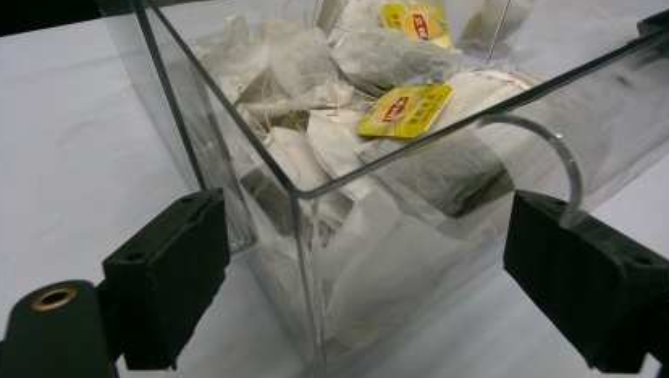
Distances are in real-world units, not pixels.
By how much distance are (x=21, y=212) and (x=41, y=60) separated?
0.592 ft

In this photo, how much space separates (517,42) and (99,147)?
34.5cm

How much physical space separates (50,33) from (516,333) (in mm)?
432

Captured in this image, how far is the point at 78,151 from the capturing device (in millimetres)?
209

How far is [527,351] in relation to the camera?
0.133 metres

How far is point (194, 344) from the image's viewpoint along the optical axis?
0.134 meters

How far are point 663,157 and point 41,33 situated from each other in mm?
498

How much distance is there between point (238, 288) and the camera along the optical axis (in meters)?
0.150

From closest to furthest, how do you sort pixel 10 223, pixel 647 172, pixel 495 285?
pixel 495 285 → pixel 10 223 → pixel 647 172

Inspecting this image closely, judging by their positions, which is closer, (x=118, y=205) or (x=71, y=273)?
(x=71, y=273)

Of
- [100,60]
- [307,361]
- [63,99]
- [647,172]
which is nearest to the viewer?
[307,361]

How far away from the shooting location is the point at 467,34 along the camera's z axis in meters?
0.298

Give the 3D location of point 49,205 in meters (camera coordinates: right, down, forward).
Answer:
(-0.148, 0.009, 0.180)

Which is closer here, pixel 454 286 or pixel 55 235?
pixel 454 286

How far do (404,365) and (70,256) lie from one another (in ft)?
0.507

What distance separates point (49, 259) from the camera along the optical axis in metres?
0.159

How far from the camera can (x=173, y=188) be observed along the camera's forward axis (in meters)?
0.189

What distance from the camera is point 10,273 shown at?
15.3 centimetres

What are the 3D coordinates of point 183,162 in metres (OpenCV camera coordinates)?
(-0.087, -0.015, 0.201)

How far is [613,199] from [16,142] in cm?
34.8

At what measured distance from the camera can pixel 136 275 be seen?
2.44 inches

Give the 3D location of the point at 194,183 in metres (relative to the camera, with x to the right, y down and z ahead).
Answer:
(-0.075, -0.003, 0.189)

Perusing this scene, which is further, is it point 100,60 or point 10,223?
point 100,60
